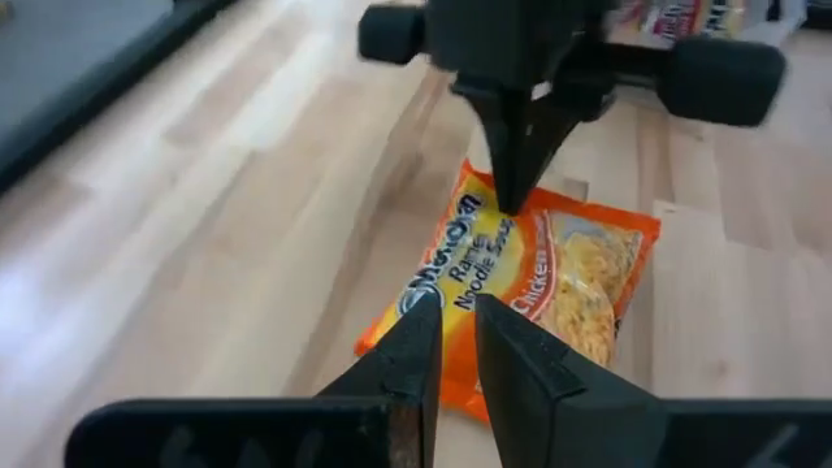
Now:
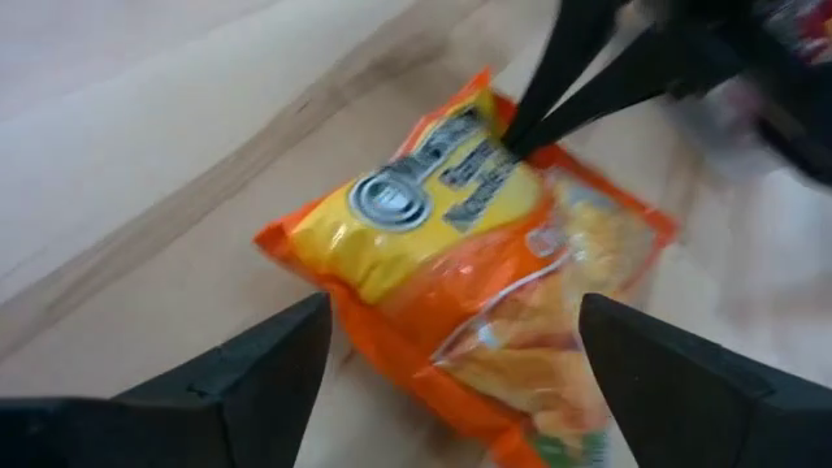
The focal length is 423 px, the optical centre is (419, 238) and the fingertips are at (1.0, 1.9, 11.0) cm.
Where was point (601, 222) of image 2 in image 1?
[590, 248]
